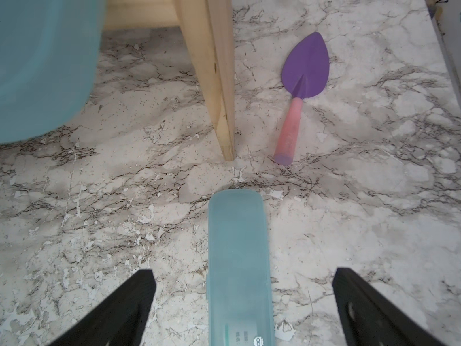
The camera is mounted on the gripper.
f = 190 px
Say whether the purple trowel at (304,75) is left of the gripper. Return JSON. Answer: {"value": false}
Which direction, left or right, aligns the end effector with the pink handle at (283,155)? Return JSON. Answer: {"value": "right"}
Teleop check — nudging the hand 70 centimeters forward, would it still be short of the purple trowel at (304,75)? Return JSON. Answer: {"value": false}
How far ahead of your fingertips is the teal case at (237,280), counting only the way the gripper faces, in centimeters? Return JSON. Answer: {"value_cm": 9.5}
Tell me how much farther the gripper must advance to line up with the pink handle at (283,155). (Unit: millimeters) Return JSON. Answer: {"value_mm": 169}
